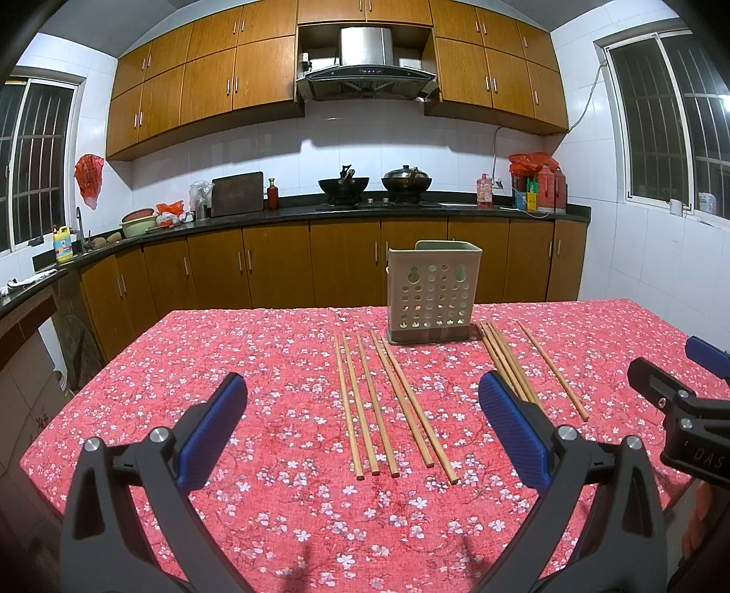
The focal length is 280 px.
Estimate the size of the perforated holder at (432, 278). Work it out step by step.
Real size ≈ 15.5 cm
Edges: (434, 240), (434, 341)
Size in the image = 341 - 240 = 101 px
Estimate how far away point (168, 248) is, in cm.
138.8
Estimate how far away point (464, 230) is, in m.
1.49
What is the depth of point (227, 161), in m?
1.76
